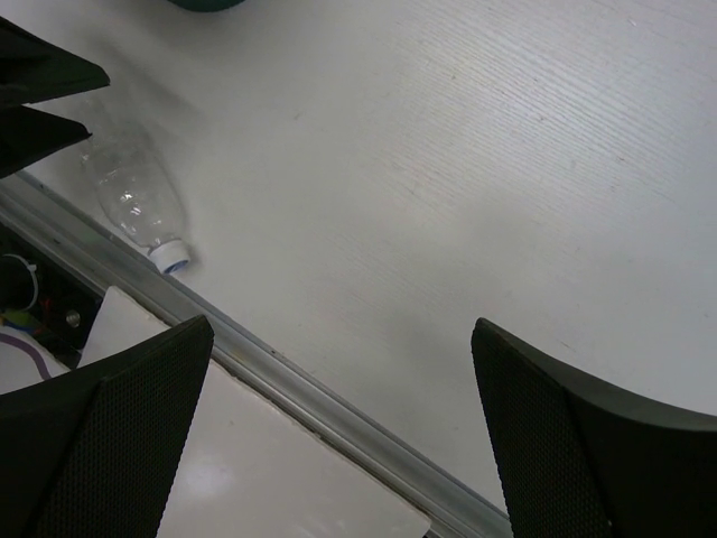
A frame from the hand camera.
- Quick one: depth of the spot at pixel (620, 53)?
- Maybe 12.4 inches.
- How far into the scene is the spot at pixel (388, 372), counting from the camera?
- The spot at pixel (388, 372) sits about 15.8 inches away.
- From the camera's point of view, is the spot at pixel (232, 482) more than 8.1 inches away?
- yes
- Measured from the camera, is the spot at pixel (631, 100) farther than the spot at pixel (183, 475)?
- no
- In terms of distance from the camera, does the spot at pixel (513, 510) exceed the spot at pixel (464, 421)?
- no
